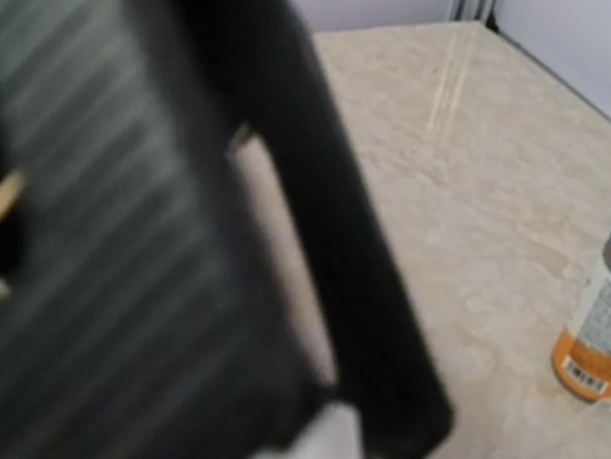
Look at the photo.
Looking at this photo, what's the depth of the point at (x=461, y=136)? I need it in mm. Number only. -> 678
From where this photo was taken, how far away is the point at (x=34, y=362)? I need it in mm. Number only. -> 42
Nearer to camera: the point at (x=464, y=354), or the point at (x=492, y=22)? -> point at (x=464, y=354)
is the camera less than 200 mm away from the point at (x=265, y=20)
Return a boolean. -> True
